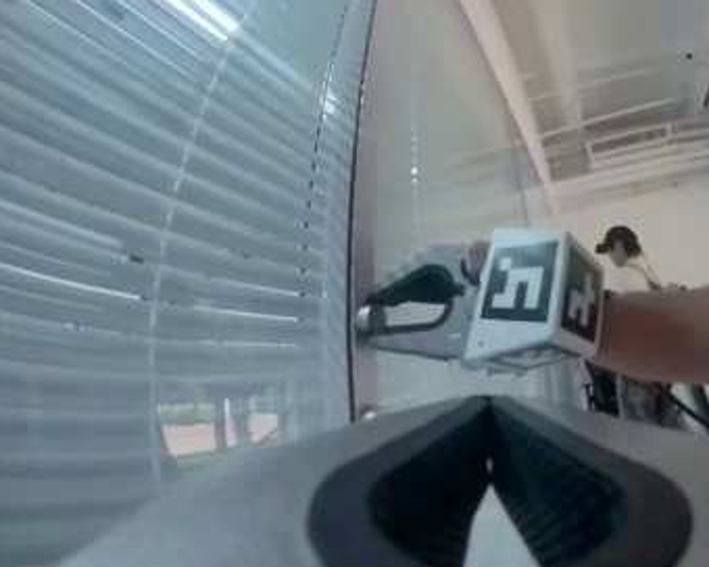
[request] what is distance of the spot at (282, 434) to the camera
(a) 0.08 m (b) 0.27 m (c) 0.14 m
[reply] (b) 0.27 m
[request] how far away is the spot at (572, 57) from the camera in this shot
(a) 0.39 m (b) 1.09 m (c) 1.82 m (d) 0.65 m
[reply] (c) 1.82 m
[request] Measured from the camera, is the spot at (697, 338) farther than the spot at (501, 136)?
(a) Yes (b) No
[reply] (b) No
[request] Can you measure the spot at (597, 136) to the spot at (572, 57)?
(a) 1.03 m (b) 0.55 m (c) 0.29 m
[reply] (a) 1.03 m
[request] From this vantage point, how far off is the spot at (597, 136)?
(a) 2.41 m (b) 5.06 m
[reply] (a) 2.41 m
